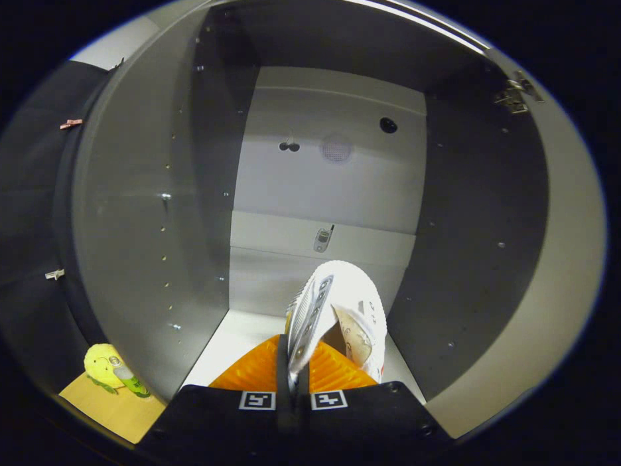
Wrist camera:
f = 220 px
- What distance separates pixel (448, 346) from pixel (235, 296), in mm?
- 395 mm
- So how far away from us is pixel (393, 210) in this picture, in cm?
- 38.0 cm
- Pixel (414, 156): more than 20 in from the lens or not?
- no
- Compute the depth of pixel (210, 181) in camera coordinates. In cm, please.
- 25.7 cm
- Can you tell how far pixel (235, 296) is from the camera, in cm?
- 40.5 cm
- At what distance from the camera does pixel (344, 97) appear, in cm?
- 34.1 cm
